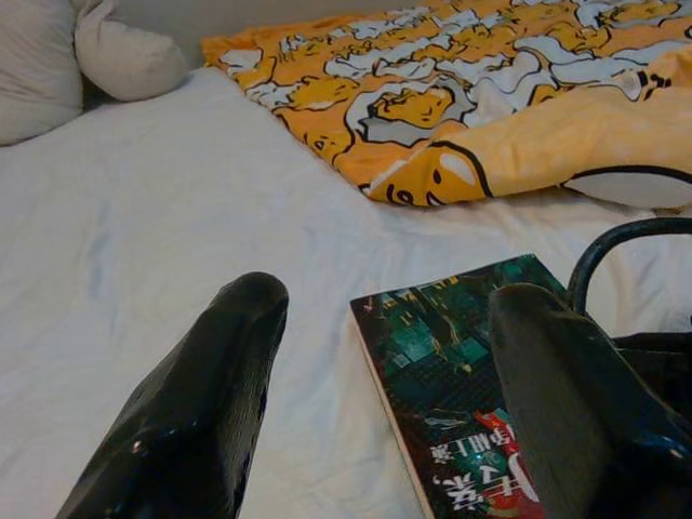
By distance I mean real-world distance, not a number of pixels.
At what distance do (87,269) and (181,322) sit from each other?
0.150 meters

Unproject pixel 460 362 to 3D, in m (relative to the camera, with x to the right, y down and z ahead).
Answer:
(0.063, 0.060, 0.252)

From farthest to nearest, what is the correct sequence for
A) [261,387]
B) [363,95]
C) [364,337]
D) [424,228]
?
1. [363,95]
2. [424,228]
3. [364,337]
4. [261,387]

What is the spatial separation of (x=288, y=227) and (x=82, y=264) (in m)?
0.205

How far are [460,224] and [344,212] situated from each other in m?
0.109

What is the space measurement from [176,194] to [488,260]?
366 millimetres

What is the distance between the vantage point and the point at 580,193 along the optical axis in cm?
36.4

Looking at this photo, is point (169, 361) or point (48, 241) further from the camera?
point (48, 241)

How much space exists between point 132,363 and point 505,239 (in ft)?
0.958

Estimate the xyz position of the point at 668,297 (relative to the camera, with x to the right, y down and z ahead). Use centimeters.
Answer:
(19.9, 2.5, 27.2)

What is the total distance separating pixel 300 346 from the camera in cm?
29.4

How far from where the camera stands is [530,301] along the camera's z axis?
0.088m

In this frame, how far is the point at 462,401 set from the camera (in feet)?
0.766

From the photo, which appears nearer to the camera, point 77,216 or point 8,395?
point 8,395

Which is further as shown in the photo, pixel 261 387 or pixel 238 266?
pixel 238 266

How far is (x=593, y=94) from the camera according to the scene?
39.1cm

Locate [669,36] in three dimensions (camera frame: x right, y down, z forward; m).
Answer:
(0.446, -0.311, 0.610)

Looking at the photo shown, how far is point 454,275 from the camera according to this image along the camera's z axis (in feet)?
1.002

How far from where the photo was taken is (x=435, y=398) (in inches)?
9.34

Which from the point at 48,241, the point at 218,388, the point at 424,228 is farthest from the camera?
the point at 48,241

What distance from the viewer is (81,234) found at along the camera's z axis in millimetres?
473

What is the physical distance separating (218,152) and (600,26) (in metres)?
0.641

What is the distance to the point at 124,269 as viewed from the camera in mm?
403
